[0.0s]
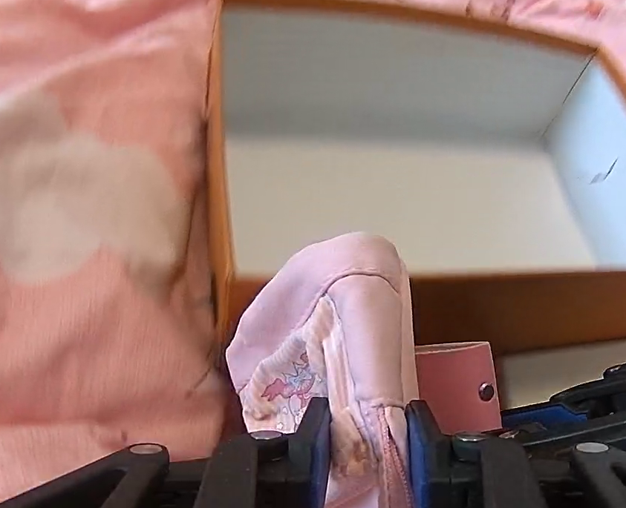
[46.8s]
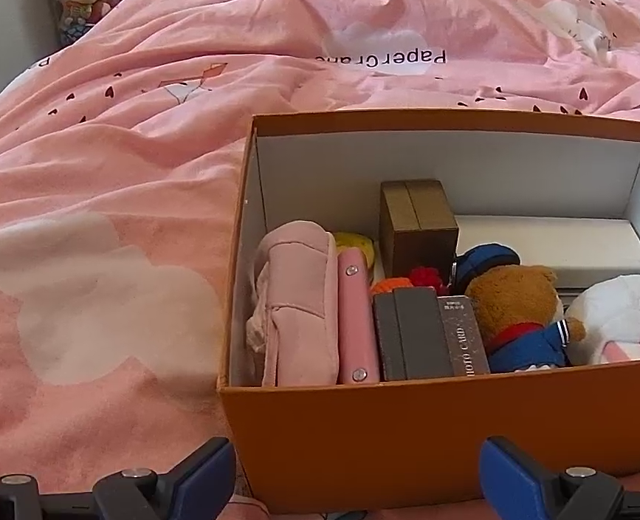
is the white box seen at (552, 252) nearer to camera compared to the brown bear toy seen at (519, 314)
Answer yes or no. no
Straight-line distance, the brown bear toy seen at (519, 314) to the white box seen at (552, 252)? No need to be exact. around 4 in
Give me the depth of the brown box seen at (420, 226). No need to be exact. around 14 in
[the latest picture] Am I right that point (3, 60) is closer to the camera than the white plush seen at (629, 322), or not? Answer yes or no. no
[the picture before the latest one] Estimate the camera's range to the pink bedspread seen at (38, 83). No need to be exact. around 11 in
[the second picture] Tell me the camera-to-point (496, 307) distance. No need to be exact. around 12 in
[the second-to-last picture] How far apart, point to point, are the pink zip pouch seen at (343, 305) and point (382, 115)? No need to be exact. around 12 in
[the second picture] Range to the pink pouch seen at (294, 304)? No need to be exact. around 10 in
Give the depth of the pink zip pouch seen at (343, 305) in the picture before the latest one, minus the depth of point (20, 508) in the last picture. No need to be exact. 3 in
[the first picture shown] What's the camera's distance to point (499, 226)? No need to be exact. around 16 in
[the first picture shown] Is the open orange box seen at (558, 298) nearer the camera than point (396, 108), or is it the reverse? the open orange box seen at (558, 298)
